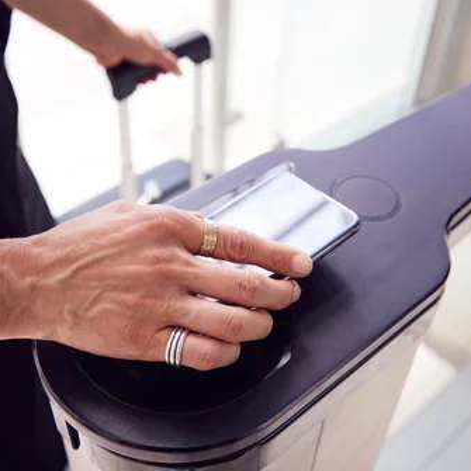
Input: Which is further into the scene, the spot at x=221, y=245 or the spot at x=421, y=177?
(A) the spot at x=221, y=245
(B) the spot at x=421, y=177
Output: B
Input: quick q: the smartphone under 310 mm from the cam?
(A) No
(B) Yes
Output: A
Input: Estimate the camera's range to the spot at x=189, y=345.
(A) 399 mm
(B) 566 mm
Output: B
Input: From where this photo was taken, how far away is the spot at x=356, y=279?
(A) 647 mm
(B) 989 mm
Output: A
Input: Kindly provide the distance between the spot at x=421, y=177 and the smartphone located at x=290, y=215.
(A) 57 mm
(B) 122 mm
Output: B
